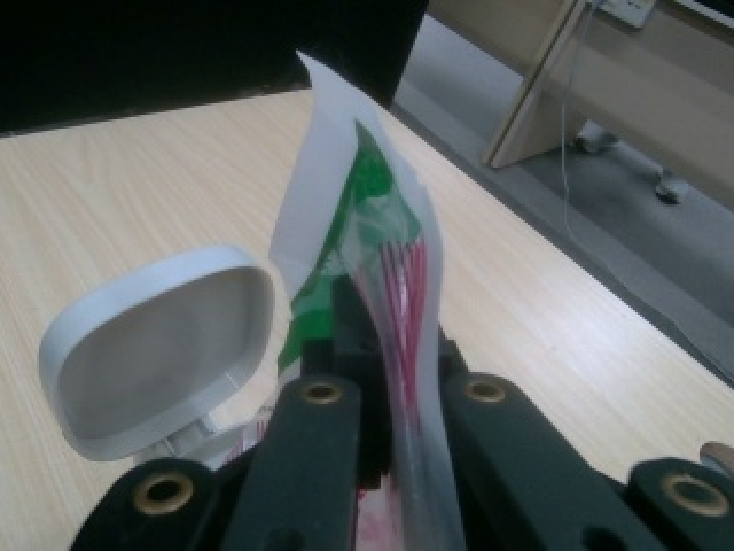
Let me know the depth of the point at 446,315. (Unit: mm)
408 mm.
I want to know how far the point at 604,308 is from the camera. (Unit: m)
0.471 m.
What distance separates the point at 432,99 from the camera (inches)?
80.8 in.
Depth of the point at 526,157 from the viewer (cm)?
188.6 cm.
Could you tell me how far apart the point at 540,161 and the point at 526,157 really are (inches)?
3.5 in.
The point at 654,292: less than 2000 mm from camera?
Yes.
